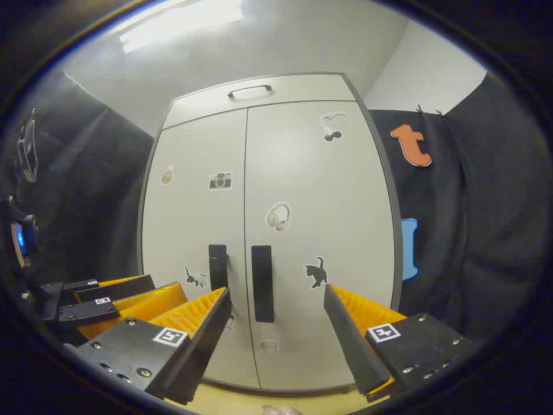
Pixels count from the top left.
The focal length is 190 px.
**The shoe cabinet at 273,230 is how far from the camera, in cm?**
30.6cm

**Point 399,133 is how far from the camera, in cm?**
74.7cm

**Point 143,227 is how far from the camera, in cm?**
34.2cm

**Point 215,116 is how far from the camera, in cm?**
39.6cm

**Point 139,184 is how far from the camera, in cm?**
82.5cm

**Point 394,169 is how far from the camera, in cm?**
73.8cm

